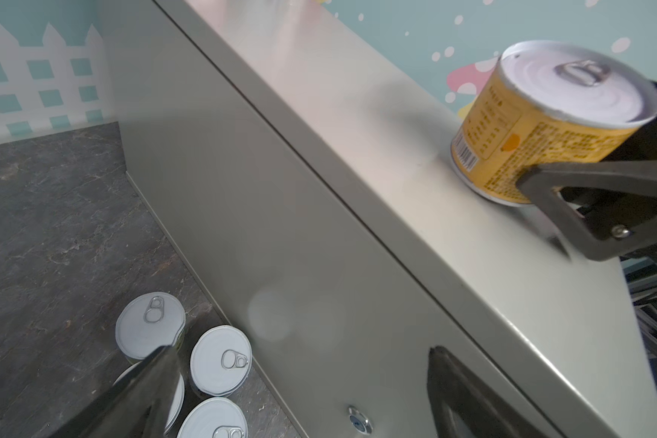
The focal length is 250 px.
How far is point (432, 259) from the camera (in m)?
0.126
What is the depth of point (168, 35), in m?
0.211
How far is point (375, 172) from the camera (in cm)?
14.4
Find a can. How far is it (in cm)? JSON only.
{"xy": [544, 129], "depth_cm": 13.0}
